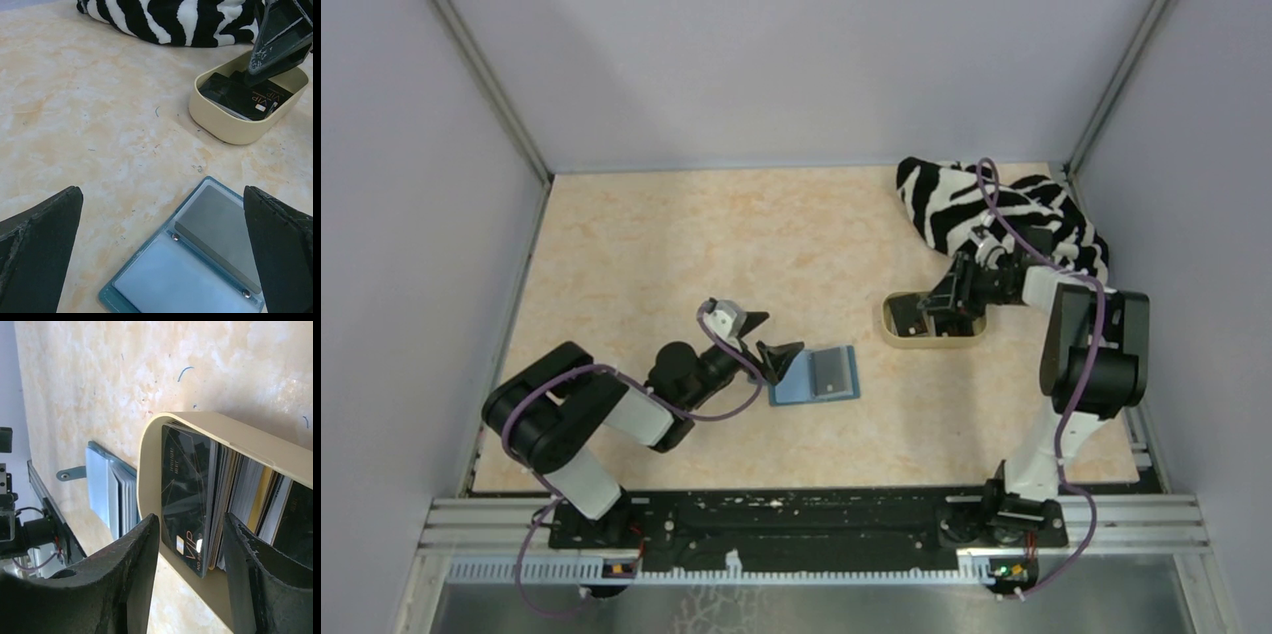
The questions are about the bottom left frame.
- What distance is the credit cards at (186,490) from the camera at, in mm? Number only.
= 167
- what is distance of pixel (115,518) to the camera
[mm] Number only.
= 335
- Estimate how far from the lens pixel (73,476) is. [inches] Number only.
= 17.1
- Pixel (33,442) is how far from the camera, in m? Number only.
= 0.810
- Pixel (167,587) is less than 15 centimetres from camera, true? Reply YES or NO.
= NO
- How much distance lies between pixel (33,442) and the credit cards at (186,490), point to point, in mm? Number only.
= 737
